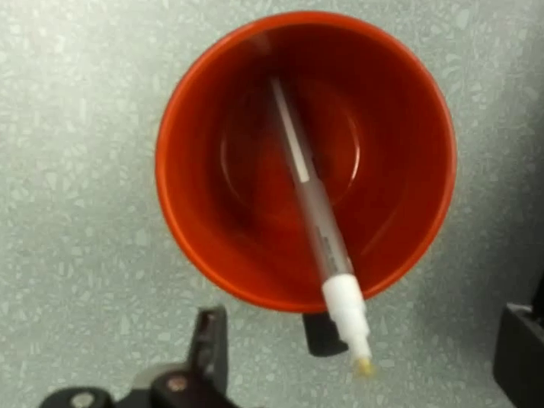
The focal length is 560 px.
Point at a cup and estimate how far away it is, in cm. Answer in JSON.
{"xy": [404, 154], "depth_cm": 19.2}
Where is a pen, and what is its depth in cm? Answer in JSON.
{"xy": [346, 303], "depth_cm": 16.4}
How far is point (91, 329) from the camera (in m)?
0.27
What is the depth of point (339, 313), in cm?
16.5
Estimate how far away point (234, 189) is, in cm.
23.7
